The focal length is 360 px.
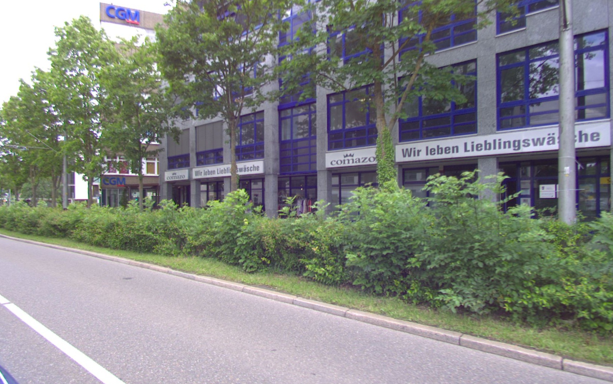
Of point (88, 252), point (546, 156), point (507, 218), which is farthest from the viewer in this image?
point (546, 156)

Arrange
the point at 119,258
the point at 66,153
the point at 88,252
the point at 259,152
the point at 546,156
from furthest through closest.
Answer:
the point at 66,153 > the point at 259,152 > the point at 546,156 > the point at 88,252 > the point at 119,258

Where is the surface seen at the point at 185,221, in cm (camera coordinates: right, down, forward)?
(-322, 76, 936)

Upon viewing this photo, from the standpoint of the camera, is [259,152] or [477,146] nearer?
[477,146]

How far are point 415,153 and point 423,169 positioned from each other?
3.01m

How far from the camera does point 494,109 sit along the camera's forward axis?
1357 centimetres

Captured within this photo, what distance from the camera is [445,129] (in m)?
14.8

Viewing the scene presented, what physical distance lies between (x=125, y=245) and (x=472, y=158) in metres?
12.6

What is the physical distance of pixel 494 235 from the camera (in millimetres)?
4797

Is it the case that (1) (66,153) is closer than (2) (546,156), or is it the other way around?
(2) (546,156)

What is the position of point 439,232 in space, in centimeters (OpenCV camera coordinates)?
(177, 53, 492)

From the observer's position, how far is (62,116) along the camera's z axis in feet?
90.0

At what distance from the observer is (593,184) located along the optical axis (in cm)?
1601

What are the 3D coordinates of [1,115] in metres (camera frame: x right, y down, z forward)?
(-30.63, -7.49, 34.66)

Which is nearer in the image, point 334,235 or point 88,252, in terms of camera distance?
point 334,235

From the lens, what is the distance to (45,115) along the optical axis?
92.8 ft

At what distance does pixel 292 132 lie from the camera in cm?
2036

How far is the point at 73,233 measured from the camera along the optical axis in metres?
13.0

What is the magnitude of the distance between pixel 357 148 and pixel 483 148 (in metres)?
5.46

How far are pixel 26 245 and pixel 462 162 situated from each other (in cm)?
1876

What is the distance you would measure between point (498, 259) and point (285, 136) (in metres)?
17.9

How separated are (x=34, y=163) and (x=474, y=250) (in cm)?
3939

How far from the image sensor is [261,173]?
20.7 meters
